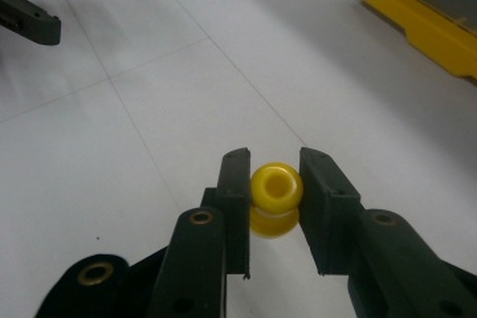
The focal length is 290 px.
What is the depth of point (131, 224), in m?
0.170
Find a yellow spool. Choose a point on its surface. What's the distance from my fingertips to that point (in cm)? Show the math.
Where the fingertips would meet: pixel (271, 175), depth ≈ 11.2 cm
Yellow spool: pixel (277, 188), depth ≈ 9.3 cm
Ahead = object depth - fingertip depth = 9.3 - 11.2 = -1.9 cm
Right of the fingertips ≈ 0.1 cm
Down from the fingertips ≈ 0.3 cm
Distance = √(ahead² + right² + down²) = √((-1.9)² + 0.1² + 0.3²) = 1.9 cm
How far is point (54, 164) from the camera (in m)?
0.191
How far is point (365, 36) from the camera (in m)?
0.252
